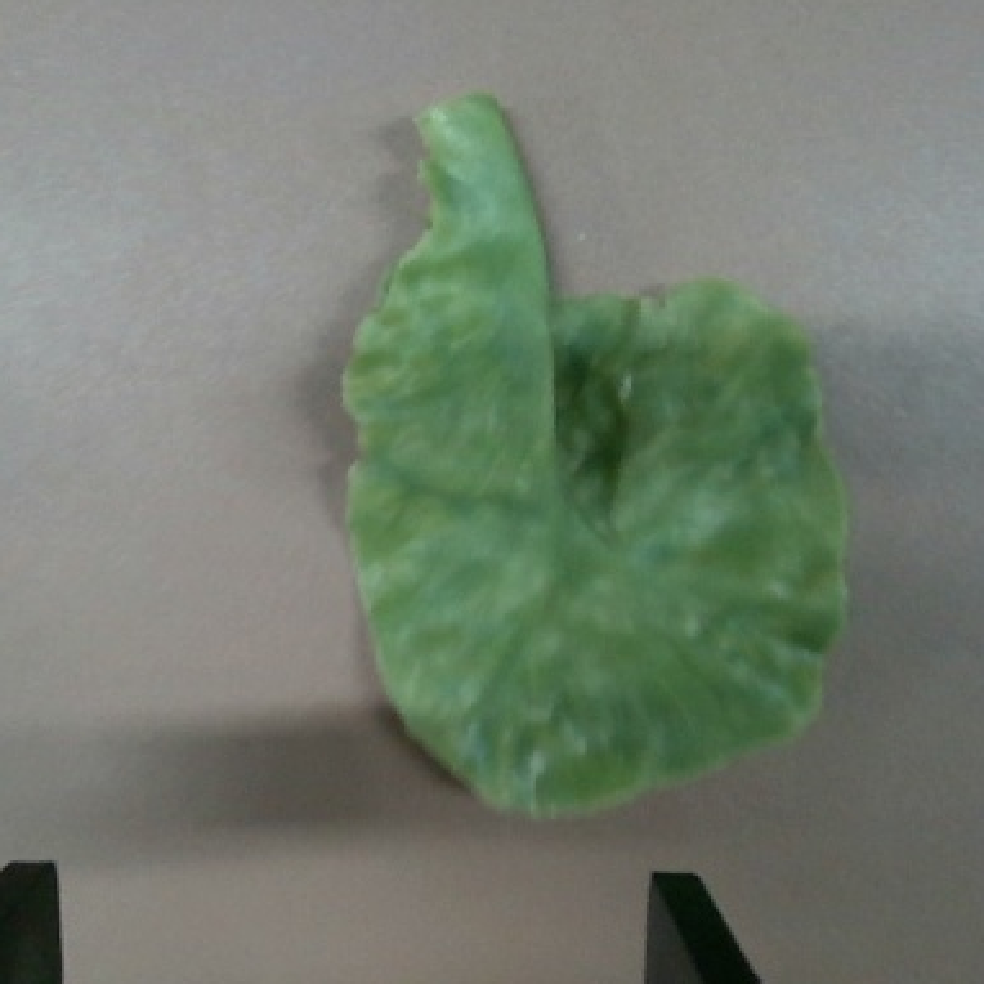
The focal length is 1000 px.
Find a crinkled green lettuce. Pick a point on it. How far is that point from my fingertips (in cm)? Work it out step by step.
Where the fingertips would meet: pixel (355, 919), depth ~ 16.4 cm
Crinkled green lettuce: pixel (596, 498), depth ~ 21.5 cm
Forward = object depth - fingertip depth = 21.5 - 16.4 = 5.1 cm
Right of the fingertips ~ 4.9 cm
Down from the fingertips ~ -7.2 cm
Distance = sqrt(forward**2 + right**2 + down**2) = sqrt(5.1**2 + 4.9**2 + (-7.2)**2) = 10.1 cm
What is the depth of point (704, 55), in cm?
20.3
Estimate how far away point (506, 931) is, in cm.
23.4
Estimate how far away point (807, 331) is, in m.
0.213
